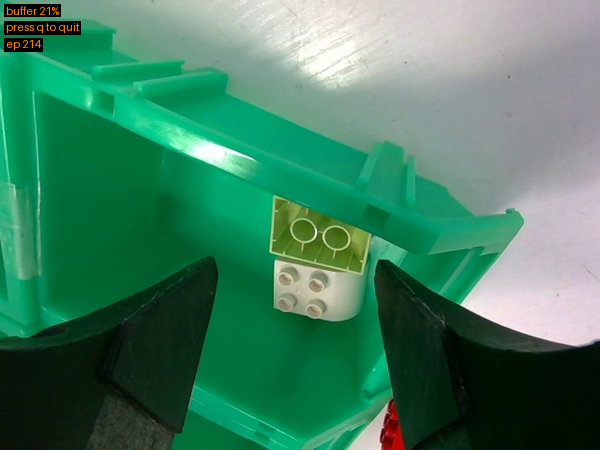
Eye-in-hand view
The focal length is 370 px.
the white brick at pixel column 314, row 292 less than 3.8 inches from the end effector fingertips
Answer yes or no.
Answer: yes
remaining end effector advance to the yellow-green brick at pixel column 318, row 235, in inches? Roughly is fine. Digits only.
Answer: 1
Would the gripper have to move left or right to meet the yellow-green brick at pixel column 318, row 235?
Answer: right
